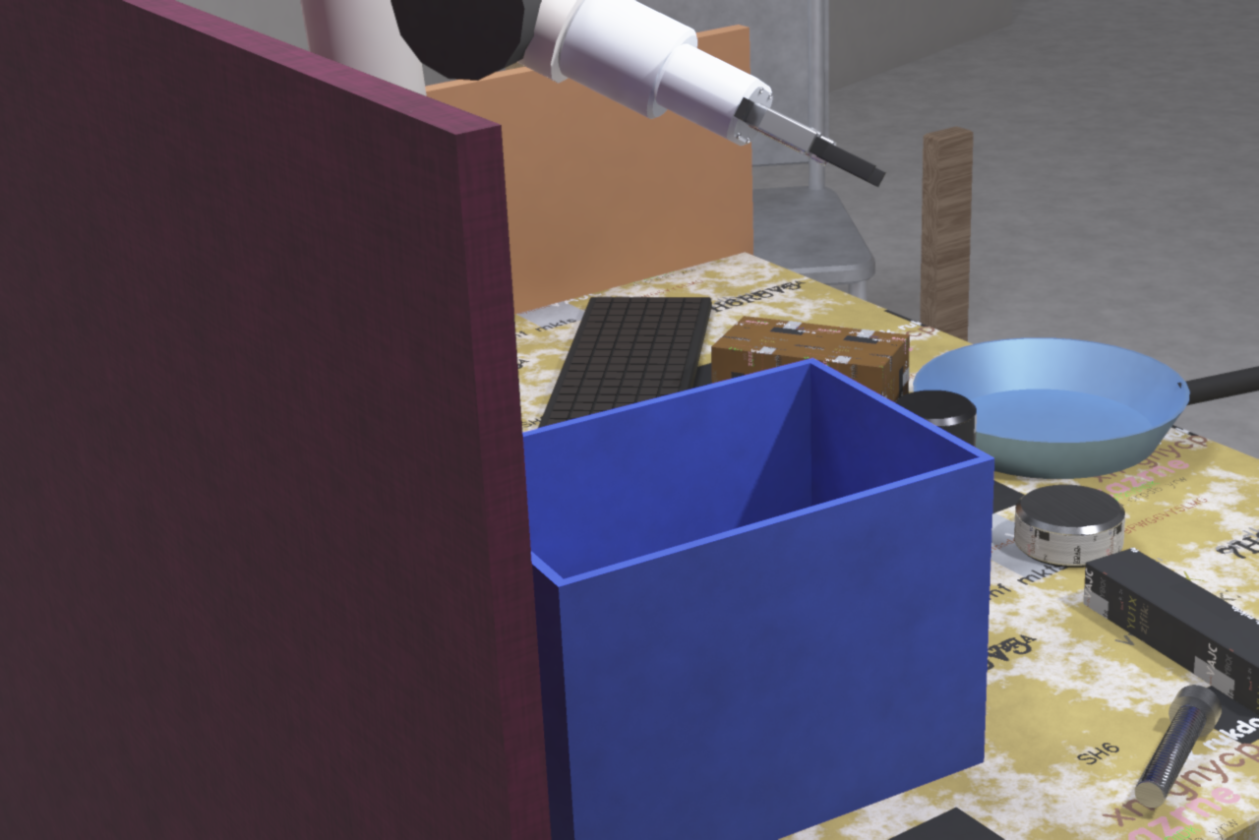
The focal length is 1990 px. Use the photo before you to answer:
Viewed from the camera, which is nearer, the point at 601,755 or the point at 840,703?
the point at 601,755

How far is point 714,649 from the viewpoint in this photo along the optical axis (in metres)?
1.163

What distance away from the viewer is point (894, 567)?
1.211m

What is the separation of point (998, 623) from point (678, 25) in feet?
1.628

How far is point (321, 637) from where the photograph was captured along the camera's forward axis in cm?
101.2

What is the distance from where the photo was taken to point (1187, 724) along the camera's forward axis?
51.08 inches

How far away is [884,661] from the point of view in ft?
4.048

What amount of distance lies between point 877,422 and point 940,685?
0.178m

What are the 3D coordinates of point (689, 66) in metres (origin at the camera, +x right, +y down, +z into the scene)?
(0.041, -0.242, 1.362)

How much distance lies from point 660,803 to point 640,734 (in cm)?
5.3

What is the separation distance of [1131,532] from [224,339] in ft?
2.801

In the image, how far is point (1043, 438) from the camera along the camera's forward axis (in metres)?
1.763

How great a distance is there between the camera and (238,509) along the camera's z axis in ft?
3.497

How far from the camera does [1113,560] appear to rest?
148.1 centimetres

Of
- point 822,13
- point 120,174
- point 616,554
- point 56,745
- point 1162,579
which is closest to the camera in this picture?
point 120,174

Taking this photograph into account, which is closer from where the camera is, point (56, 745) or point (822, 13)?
point (56, 745)

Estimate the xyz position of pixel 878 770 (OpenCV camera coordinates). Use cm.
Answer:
(15.8, 22.2, 126.4)
